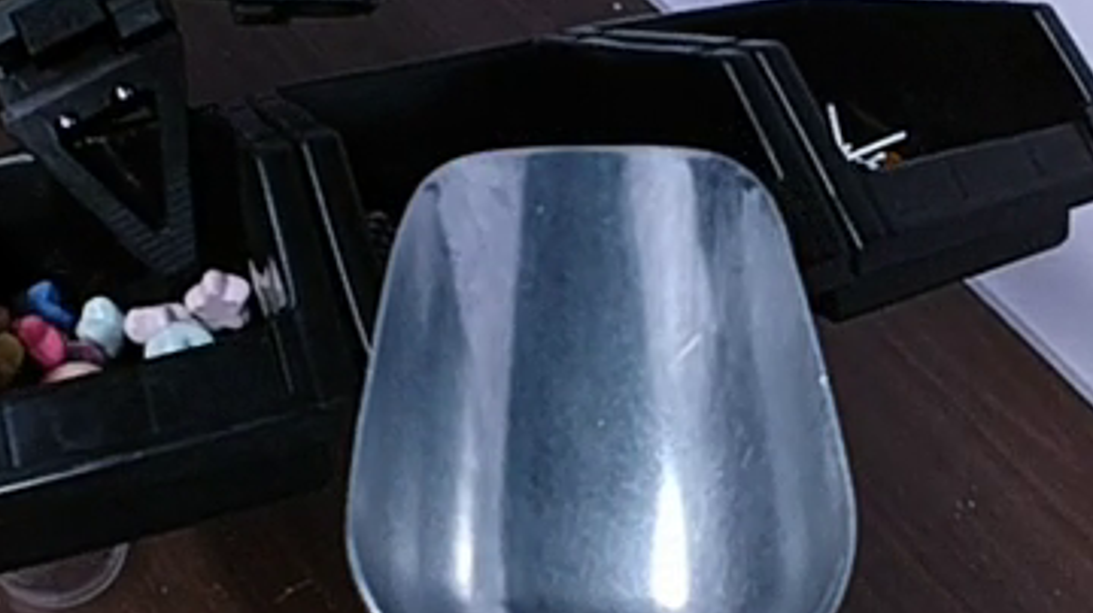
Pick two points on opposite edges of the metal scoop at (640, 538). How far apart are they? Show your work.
Actual span ≈ 5.8 cm
Edge pixels: (350, 538), (854, 538)
Span in the image = 854 - 350 = 504 px
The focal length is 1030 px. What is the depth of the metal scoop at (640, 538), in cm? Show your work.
Depth = focal length × actual span / span in the image = 1030 × 5.8 / 504 = 11.9 cm
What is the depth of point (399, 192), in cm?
37.0
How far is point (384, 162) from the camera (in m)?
0.367
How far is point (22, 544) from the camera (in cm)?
19.3
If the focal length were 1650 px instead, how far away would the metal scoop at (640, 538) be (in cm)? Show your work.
Depth = focal length × actual span / span in the image = 1650 × 5.8 / 504 = 19.0 cm
